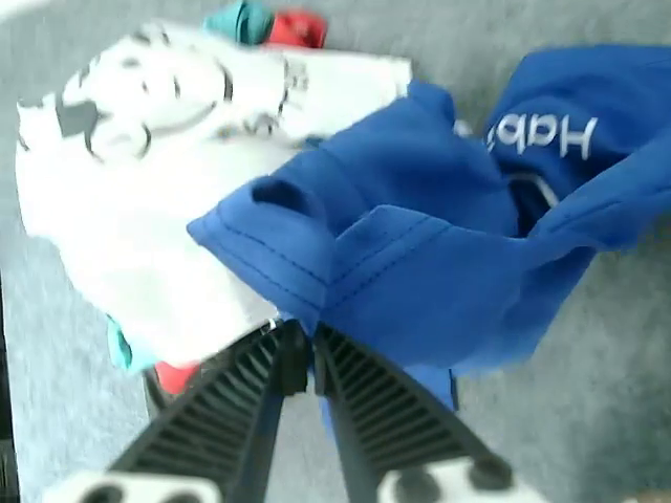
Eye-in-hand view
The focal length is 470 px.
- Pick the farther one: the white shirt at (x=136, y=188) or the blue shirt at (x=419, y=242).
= white shirt
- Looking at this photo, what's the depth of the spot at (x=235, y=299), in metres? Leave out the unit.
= 0.223
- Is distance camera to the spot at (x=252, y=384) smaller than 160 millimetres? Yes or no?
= Yes
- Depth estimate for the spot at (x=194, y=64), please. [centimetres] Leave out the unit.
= 23.2
